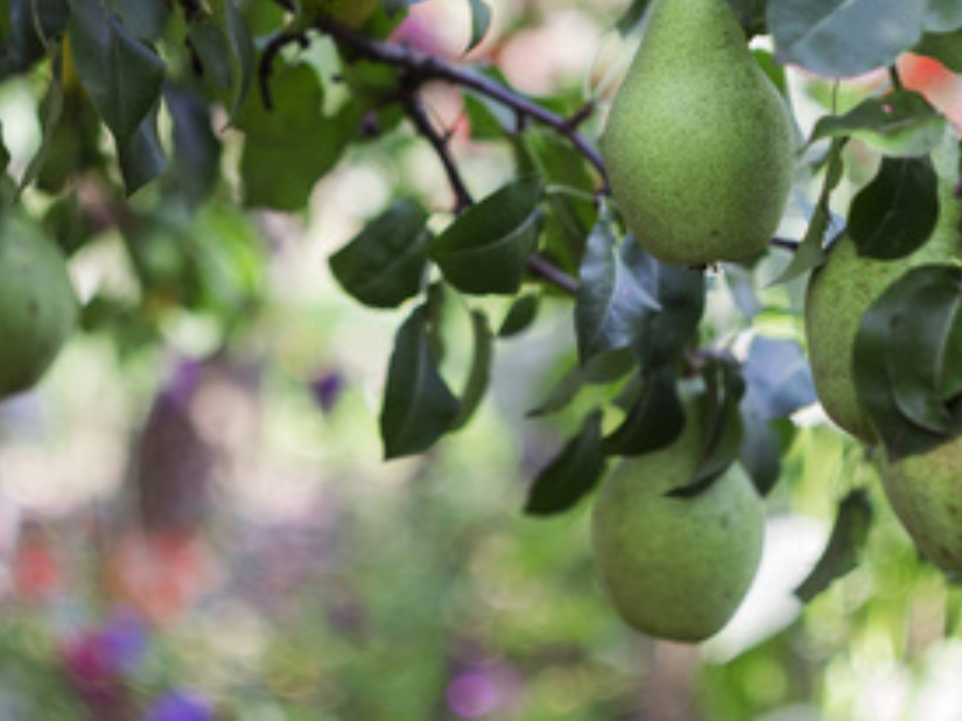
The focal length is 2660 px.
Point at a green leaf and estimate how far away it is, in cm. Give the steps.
Location: (855, 5)
Edge pixels: (767, 8), (960, 1)
Span in the image = √((960 − 767)² + (8 − 1)²) = 193 px
True span ≈ 5.3 cm
Distance = focal length × true span ÷ span in the image = 2660 × 5.3 ÷ 193 = 73.0 cm
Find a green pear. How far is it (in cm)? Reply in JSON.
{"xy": [697, 131], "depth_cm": 81.7}
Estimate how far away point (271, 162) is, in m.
1.216
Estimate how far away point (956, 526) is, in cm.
78.7
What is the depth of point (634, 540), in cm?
104.5
